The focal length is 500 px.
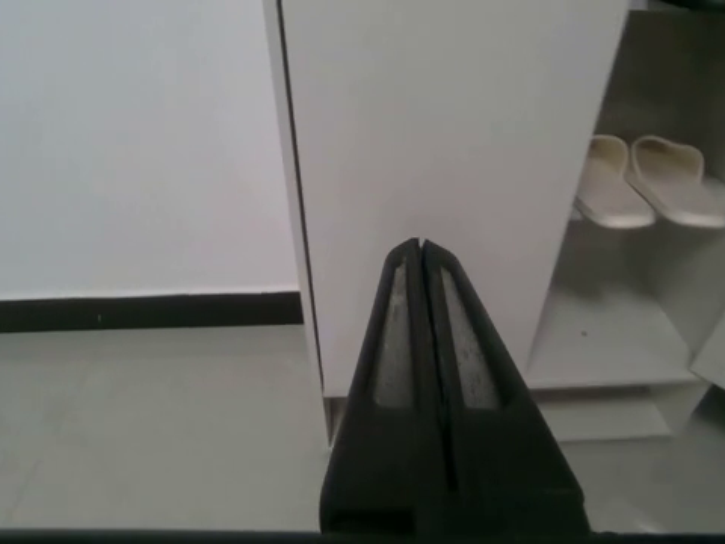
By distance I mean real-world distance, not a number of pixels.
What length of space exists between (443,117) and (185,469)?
1.765 ft

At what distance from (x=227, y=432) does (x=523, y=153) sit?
0.522 metres

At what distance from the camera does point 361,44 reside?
31.5cm

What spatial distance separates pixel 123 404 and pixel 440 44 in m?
0.640

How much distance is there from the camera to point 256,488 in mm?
609

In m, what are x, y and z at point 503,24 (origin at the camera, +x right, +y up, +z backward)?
(0.090, 0.157, -0.312)

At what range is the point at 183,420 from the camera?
0.682 meters

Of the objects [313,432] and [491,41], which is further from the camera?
[313,432]

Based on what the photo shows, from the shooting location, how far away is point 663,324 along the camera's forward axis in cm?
62.0

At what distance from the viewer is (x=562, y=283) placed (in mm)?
679

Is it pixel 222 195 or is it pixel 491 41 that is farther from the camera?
pixel 222 195

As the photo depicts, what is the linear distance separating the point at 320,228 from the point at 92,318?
55.3cm

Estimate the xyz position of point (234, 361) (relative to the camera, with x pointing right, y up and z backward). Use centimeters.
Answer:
(-19.1, -13.5, -75.0)

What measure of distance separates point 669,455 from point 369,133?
1.934 ft

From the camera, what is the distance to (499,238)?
0.415m

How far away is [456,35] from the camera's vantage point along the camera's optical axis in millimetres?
314

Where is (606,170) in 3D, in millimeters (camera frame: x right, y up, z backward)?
(259, 109, -517)

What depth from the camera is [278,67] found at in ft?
1.050

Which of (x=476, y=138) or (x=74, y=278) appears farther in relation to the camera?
(x=74, y=278)

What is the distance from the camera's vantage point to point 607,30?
317 mm

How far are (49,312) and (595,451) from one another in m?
0.817
